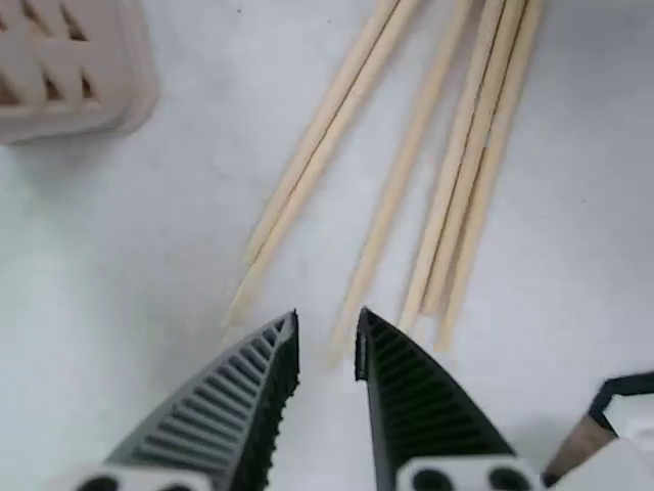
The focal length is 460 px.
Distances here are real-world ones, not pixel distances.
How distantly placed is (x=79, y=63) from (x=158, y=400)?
14.1 centimetres

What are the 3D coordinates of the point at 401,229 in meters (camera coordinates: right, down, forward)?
(0.030, -0.004, 0.165)

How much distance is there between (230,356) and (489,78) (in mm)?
113

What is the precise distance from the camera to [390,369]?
108 mm

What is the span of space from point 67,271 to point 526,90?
17.7 cm

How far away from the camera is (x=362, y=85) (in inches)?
5.88

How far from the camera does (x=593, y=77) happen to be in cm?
14.3

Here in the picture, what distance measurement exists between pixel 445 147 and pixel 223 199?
7.9 cm

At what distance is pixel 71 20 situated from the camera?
0.395 ft

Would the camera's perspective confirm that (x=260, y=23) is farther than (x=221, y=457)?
Yes

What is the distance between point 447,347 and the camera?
18.0 centimetres

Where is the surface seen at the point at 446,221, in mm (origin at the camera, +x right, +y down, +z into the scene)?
(46, -7, 164)

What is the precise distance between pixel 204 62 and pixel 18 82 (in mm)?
61

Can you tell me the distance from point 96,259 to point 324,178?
0.093 m

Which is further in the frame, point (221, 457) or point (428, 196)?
point (428, 196)

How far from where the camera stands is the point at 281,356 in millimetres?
113

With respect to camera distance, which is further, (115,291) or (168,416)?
(115,291)

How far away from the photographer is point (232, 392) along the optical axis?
99mm

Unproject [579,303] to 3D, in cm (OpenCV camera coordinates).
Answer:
(9.5, 2.3, 16.9)

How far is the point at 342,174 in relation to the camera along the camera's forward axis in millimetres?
160

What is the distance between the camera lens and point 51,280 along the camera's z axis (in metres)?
0.184
